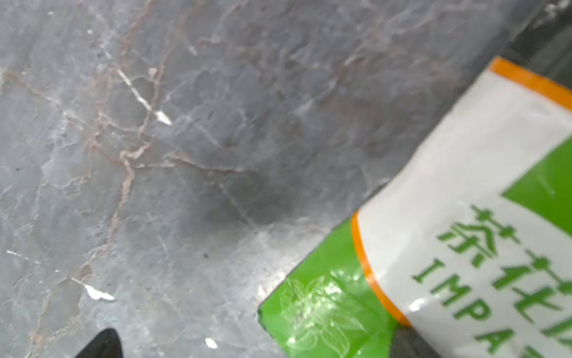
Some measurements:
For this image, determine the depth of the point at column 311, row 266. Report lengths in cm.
It's roughly 10.2 cm from the lens.
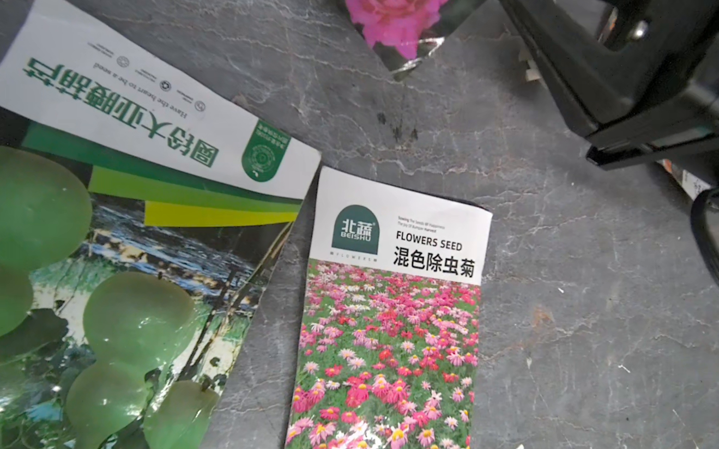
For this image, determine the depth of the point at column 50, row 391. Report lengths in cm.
It's roughly 14.1 cm from the lens.
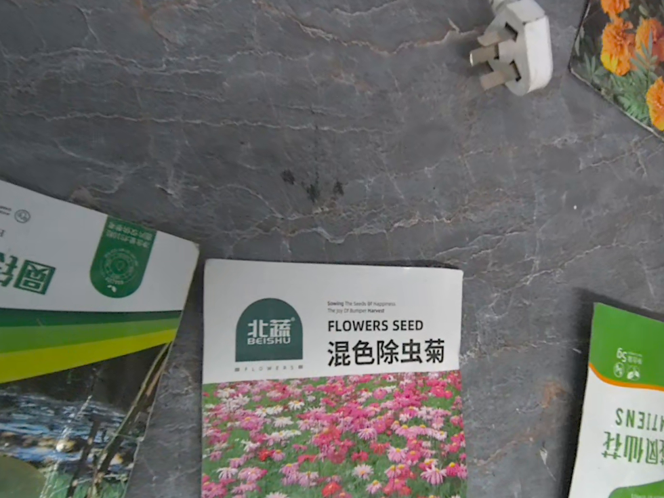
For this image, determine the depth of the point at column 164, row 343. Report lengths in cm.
It's roughly 17.1 cm from the lens.
